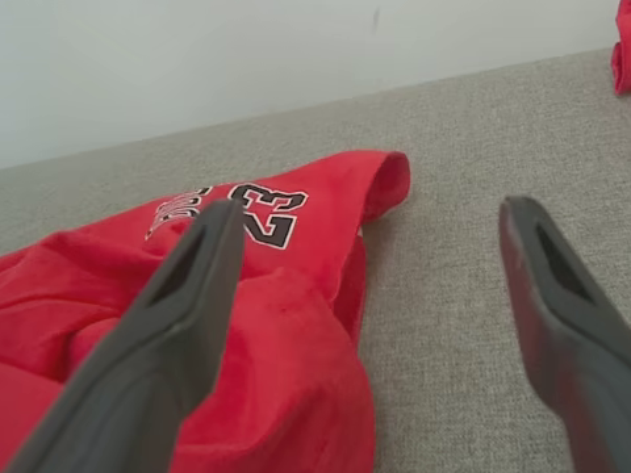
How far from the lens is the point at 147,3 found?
54.4 centimetres

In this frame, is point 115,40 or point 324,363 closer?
point 324,363

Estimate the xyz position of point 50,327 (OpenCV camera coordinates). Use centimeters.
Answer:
(-8.2, 2.8, 21.2)

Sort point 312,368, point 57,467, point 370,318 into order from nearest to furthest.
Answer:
point 57,467, point 312,368, point 370,318

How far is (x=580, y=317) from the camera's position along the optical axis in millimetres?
81

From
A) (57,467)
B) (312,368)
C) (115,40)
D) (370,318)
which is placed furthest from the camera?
(115,40)

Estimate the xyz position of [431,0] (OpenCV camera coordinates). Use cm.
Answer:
(9.2, -18.8, 49.2)

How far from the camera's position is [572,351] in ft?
0.257

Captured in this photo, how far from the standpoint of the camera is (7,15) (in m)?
0.576

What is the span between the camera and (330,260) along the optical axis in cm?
22.2

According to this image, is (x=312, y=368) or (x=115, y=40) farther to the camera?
(x=115, y=40)

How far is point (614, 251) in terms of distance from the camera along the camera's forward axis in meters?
0.210

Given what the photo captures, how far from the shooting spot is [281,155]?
347 millimetres

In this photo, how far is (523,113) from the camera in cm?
30.4

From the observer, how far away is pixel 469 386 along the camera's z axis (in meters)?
0.188

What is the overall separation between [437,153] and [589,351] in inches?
9.00

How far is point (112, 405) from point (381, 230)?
0.627ft

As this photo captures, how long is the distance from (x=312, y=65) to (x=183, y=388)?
0.485 m

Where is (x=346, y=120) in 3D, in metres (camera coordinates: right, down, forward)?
(0.018, -0.067, 0.364)

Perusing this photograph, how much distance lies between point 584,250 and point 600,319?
0.475 feet

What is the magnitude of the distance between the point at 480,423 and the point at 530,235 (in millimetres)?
98

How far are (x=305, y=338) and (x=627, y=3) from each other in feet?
0.837

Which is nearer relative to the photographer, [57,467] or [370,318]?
[57,467]
